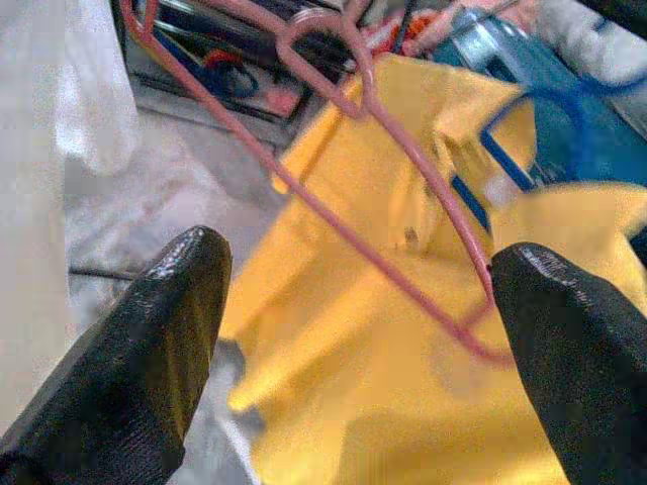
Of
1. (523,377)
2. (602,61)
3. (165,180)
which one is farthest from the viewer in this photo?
(165,180)

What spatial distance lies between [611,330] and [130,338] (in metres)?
0.074

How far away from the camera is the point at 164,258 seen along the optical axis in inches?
3.18

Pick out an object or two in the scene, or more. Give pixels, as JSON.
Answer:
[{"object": "blue hanger", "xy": [566, 101]}, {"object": "pink hanger", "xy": [413, 149]}]

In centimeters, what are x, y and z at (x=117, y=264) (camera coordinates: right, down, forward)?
(-44.1, 5.8, 88.1)

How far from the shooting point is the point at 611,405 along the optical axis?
0.209 ft

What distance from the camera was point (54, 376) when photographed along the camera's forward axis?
6.1cm

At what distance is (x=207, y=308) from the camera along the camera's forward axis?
0.272 feet

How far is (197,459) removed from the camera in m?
0.719

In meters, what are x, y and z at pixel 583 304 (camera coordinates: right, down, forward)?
(0.045, 0.012, 0.069)

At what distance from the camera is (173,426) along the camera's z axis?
2.76 inches

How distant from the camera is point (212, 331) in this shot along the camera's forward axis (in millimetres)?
89

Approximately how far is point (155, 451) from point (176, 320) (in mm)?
21

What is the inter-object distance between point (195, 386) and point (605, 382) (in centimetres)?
7.2

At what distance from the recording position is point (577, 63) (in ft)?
2.731

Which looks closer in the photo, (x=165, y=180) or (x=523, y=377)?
(x=523, y=377)

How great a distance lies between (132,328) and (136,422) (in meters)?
0.014

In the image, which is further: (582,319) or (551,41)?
(551,41)
